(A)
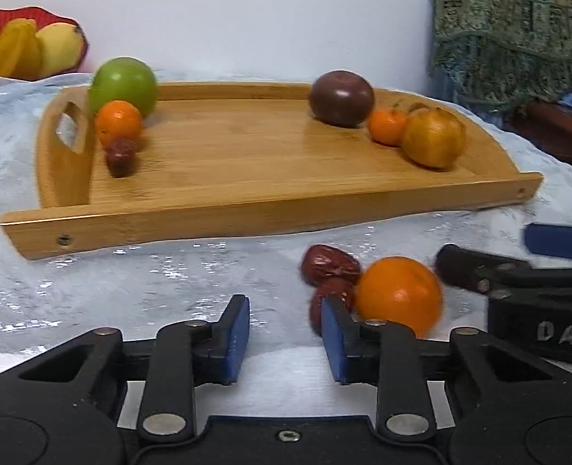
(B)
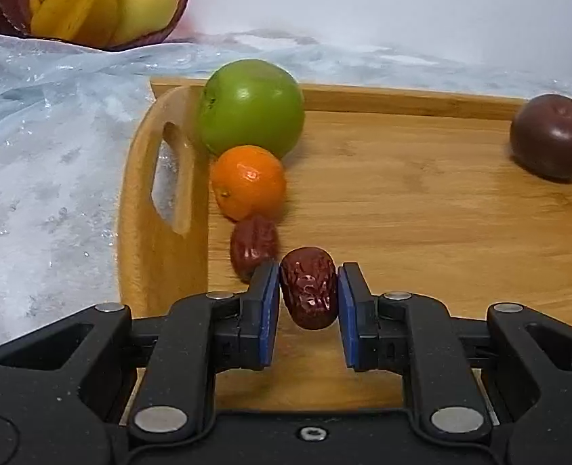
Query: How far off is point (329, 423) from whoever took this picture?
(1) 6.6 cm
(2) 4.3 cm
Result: (1)
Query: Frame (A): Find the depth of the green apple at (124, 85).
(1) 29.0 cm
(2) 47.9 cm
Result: (1)
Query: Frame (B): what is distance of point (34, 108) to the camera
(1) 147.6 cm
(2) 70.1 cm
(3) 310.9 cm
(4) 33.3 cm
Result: (4)
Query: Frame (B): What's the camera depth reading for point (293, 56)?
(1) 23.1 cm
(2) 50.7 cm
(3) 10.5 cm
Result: (2)
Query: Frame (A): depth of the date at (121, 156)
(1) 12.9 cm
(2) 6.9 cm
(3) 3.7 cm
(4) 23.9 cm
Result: (4)
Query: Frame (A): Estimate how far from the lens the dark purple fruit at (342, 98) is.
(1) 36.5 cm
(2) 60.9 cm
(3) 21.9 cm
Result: (1)
